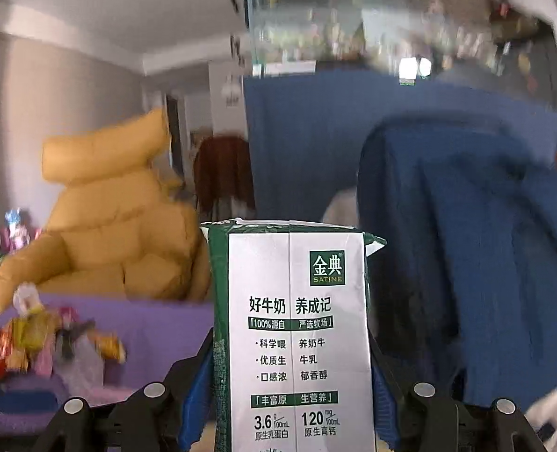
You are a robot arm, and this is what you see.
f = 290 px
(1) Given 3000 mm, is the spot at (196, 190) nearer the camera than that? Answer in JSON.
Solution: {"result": true}
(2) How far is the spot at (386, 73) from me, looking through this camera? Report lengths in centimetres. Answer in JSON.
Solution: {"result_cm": 52.7}
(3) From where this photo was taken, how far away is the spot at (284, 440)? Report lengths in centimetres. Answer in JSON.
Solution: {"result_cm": 7.4}
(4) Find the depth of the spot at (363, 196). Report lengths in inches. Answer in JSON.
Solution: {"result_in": 12.4}
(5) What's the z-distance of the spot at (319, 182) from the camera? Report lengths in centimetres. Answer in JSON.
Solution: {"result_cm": 59.2}
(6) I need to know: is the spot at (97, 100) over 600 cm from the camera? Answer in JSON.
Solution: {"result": false}
